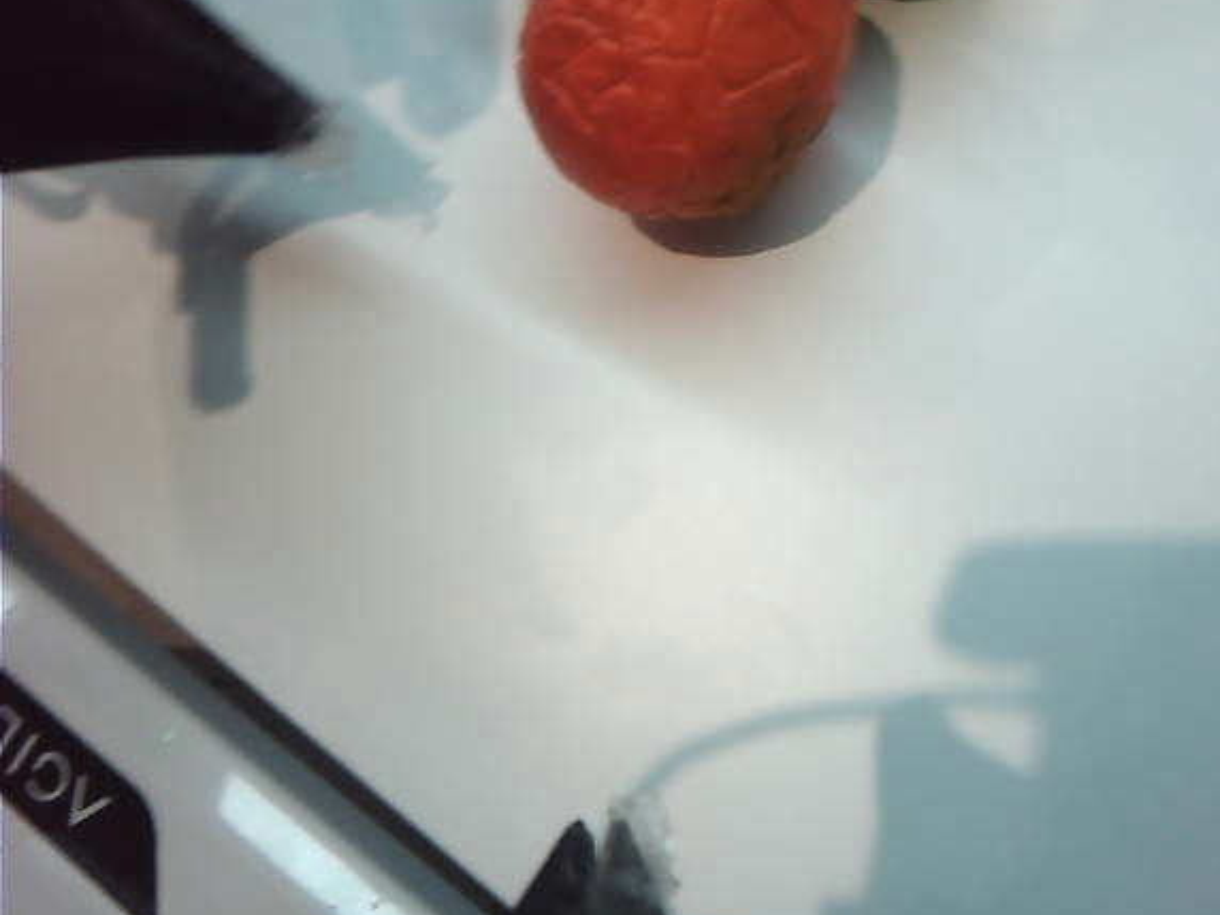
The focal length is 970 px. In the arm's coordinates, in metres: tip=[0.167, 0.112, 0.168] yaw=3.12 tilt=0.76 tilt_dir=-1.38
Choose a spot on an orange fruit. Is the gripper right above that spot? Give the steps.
Orange fruit: at (679, 71)
Going straight down, the gripper lands at: (780, 728)
Offset right in the image: about -0.012 m
Offset up in the image: about 0.131 m
Image right, in the arm's axes = (cos(yaw), sin(yaw)) = (cos(3.12), sin(3.12)) = (-1.000, 0.022)
Image up, in the arm's axes = (-sin(yaw), cos(yaw)) = (-0.022, -1.000)
Move = offset right * image right + offset up * image up = -0.012 * (-1.000, 0.022) + 0.131 * (-0.022, -1.000) = (0.009, -0.131) m
Goal = tip + move = (0.167, 0.112) + (0.009, -0.131) = (0.176, -0.019) m
Length of the move = sqrt(0.009^2 + (-0.131)^2) = 0.131 m
Lined up (within 0.02 m)? 0.131 >= 0.02, so no
